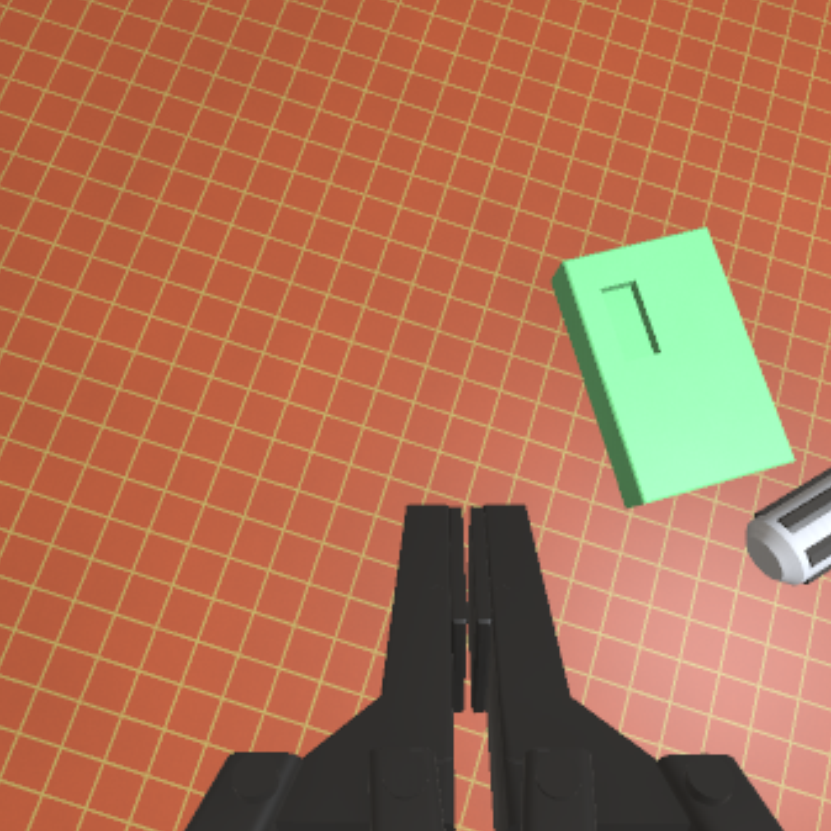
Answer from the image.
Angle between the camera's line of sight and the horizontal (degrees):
77
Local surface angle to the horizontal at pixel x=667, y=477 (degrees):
0
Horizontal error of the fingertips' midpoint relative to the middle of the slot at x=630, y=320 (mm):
74
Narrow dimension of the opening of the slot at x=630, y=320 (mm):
9
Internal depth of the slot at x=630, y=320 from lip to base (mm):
4
